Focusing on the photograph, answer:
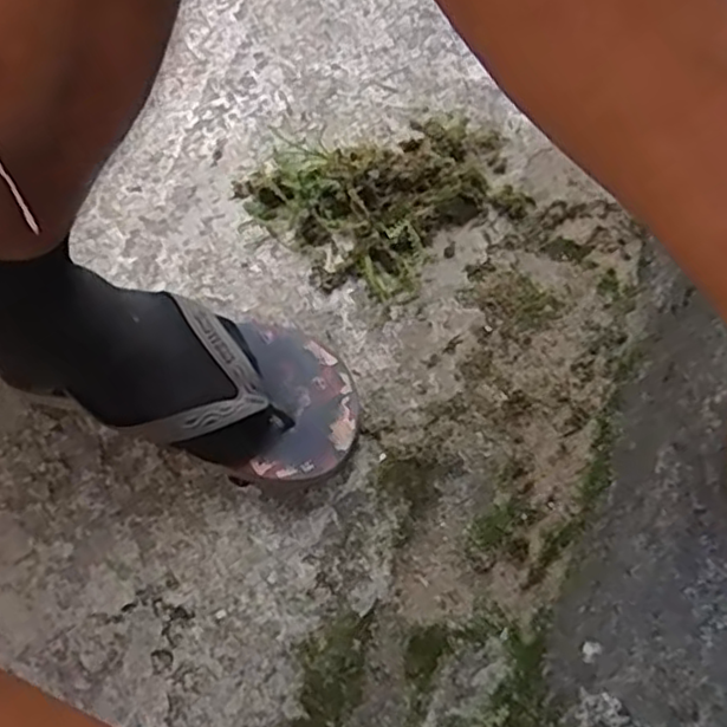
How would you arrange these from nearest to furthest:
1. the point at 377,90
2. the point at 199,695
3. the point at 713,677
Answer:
the point at 713,677, the point at 199,695, the point at 377,90

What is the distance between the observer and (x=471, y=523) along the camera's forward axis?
48.0 centimetres

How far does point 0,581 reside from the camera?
47.3 cm

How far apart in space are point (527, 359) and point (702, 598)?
0.228 meters

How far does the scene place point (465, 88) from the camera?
0.659 m

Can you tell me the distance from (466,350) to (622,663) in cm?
23.9

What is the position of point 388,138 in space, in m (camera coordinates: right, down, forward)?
(0.021, -0.186, 0.633)

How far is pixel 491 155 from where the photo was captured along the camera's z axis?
2.036ft

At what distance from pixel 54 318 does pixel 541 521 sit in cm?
32.8

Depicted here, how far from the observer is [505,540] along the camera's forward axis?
18.58 inches

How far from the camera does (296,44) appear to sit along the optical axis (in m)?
0.692

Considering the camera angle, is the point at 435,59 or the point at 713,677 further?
the point at 435,59

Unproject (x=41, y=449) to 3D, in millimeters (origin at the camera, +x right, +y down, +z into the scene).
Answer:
(-218, 59, 517)

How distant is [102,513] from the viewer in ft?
1.625

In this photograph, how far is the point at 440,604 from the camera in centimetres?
45.8

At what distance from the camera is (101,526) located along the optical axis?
0.491 meters

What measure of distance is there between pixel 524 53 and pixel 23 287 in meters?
0.354

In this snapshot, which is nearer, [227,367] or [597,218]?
[227,367]

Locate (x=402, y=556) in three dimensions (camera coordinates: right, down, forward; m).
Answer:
(0.024, 0.120, 0.475)

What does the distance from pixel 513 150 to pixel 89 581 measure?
0.451 meters

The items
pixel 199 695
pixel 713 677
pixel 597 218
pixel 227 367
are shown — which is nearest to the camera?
pixel 713 677

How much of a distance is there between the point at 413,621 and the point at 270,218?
32.3 cm

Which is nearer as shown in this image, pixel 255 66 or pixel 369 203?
pixel 369 203
